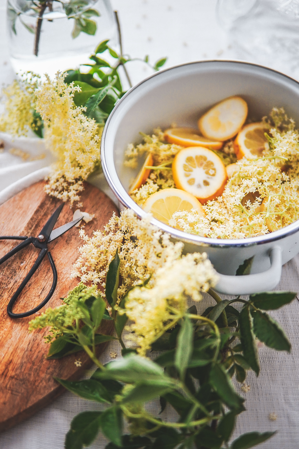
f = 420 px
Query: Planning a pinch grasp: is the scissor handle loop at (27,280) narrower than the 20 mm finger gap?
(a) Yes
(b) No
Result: (b) No
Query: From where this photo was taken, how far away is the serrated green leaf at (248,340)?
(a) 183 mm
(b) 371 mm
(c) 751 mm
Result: (b) 371 mm
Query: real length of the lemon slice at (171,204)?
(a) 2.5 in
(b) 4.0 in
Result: (a) 2.5 in
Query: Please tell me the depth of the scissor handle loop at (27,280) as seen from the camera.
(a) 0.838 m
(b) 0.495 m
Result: (b) 0.495 m
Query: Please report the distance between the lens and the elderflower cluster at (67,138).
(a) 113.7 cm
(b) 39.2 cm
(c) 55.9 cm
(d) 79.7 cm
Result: (c) 55.9 cm
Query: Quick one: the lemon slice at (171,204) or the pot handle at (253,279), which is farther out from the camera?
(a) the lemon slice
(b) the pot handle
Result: (a) the lemon slice
